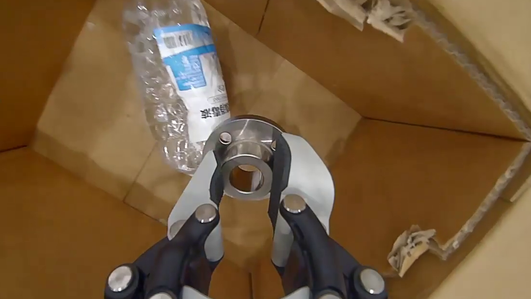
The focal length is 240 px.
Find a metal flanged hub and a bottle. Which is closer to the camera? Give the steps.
Metal flanged hub: pixel (241, 144), depth ~ 12.3 cm
Bottle: pixel (166, 29), depth ~ 17.4 cm
Depths: 12.3 < 17.4
Closer: metal flanged hub
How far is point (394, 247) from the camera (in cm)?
13.9
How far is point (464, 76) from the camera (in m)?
0.096
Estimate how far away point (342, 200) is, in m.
0.219
